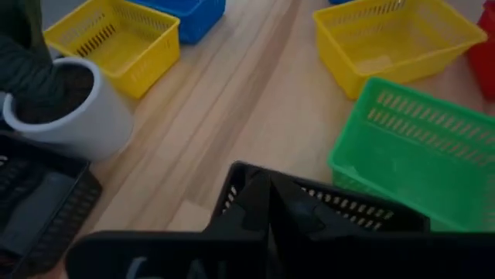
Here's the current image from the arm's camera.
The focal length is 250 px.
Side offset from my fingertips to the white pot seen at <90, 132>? Close to 166 millimeters to the left.
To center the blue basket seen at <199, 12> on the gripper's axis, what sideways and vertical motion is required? It's 78 millimeters to the left and 105 millimeters up.
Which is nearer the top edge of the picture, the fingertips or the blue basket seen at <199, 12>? The blue basket seen at <199, 12> is nearer the top of the picture than the fingertips.
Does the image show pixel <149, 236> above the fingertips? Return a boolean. False.
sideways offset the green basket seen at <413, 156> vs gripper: My estimate is 167 millimeters to the right.
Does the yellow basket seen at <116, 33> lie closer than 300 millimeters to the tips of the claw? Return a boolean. False
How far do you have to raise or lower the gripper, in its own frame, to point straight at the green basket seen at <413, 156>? Move 51 millimeters down.
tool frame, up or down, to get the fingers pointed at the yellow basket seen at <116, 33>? It's up in the gripper's frame.
